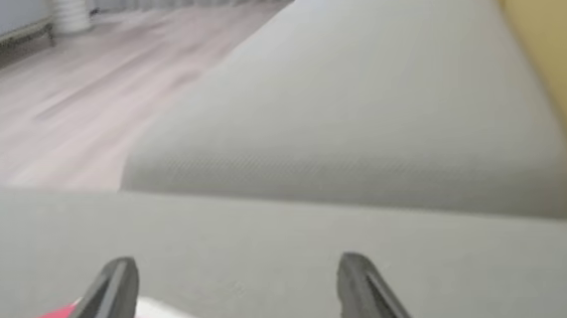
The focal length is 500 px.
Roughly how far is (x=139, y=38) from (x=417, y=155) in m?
2.815

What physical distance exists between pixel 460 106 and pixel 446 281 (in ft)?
1.267

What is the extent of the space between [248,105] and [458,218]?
0.366 metres

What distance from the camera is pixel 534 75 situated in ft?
2.614

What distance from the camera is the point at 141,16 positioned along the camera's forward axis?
3773 millimetres

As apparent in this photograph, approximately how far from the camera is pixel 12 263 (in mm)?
357

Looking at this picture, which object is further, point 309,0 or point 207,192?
point 309,0

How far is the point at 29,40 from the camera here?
3344mm

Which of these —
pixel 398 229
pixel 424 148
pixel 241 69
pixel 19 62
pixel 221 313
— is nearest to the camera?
pixel 221 313

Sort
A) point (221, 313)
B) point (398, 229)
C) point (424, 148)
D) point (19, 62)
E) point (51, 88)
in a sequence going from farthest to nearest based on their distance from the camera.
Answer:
point (19, 62), point (51, 88), point (424, 148), point (398, 229), point (221, 313)

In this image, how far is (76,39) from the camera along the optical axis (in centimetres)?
322.3

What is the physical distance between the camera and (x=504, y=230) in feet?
1.218

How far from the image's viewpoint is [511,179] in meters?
0.545

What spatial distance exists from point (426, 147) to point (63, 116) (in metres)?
1.650

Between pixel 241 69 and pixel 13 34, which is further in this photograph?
pixel 13 34

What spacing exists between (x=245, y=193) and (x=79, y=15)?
10.748ft

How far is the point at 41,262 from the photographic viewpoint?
0.354 meters

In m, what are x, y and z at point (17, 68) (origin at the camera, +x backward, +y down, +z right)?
(-2.644, -0.495, -1.444)

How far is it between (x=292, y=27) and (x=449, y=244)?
82.9cm

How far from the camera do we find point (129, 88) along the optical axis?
2.125 m

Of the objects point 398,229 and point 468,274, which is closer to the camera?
point 468,274

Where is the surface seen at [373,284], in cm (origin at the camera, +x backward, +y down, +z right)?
(-9.9, 2.5, 1.8)

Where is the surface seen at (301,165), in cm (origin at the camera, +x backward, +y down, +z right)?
(-58.5, 0.8, 2.0)
